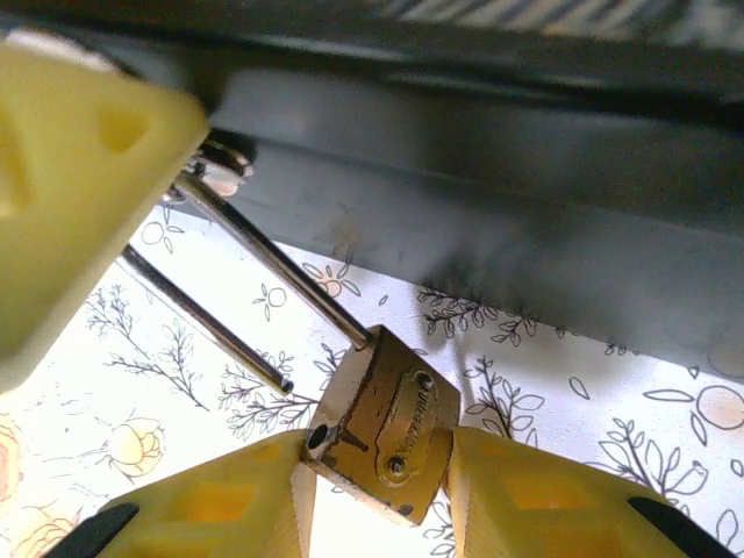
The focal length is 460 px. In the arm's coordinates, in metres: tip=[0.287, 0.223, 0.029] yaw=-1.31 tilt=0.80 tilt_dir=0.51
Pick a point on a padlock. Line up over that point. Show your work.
Padlock: at (384, 424)
Where the gripper would land: (381, 451)
Offset right in the image ≈ 0.004 m
Offset up in the image ≈ 0.005 m
Image right, in the arm's axes = (cos(yaw), sin(yaw)) = (cos(-1.31), sin(-1.31)) = (0.258, -0.966)
Image up, in the arm's axes = (-sin(yaw), cos(yaw)) = (0.966, 0.258)
Move = offset right * image right + offset up * image up = 0.004 * (0.258, -0.966) + 0.005 * (0.966, 0.258) = (0.006, -0.003) m
Target = tip + move = (0.287, 0.223) + (0.006, -0.003) = (0.293, 0.220) m
Distance to move = sqrt(0.006^2 + (-0.003)^2) = 0.007 m
Lined up already (within 0.02 m)? 0.007 < 0.02, so yes
